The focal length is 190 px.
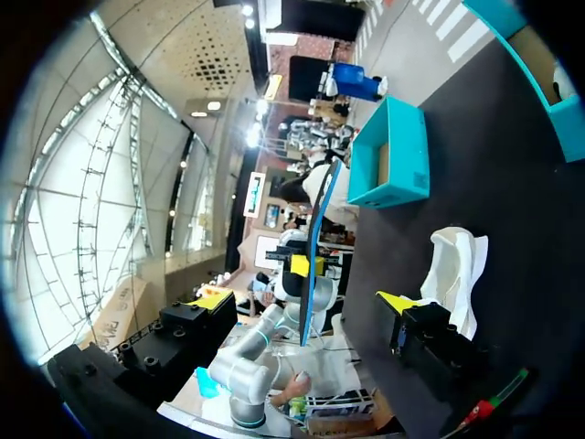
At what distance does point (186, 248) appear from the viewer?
18.632ft

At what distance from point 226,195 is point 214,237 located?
1672mm

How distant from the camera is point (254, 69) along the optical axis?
4.73 meters

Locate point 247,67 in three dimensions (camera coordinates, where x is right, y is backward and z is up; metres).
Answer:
(-1.886, -4.475, 5.118)

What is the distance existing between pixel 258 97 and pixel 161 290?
679.0cm

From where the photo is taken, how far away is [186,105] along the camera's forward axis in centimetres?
445.0

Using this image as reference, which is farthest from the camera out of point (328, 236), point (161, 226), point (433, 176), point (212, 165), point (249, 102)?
point (212, 165)

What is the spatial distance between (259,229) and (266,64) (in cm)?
602.9

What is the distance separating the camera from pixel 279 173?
678.8 centimetres

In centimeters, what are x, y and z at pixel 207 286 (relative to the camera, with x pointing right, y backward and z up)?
(-288.1, -492.0, -180.6)

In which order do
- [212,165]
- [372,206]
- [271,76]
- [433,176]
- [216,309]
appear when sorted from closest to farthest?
[216,309] < [433,176] < [372,206] < [271,76] < [212,165]

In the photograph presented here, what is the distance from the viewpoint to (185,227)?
557.1cm

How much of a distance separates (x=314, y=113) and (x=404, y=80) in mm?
3273

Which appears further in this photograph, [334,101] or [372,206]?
[334,101]

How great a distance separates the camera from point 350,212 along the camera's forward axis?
1380 mm

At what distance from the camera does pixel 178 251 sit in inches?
208.49

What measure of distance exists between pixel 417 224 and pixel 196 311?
574mm

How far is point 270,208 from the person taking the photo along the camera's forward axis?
705.4 centimetres

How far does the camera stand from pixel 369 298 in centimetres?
72.5

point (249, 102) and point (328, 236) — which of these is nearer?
point (328, 236)

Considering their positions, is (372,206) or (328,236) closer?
(372,206)

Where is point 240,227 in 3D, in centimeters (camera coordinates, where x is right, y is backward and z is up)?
(-250.1, -718.6, -8.6)

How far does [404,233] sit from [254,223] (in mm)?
6931
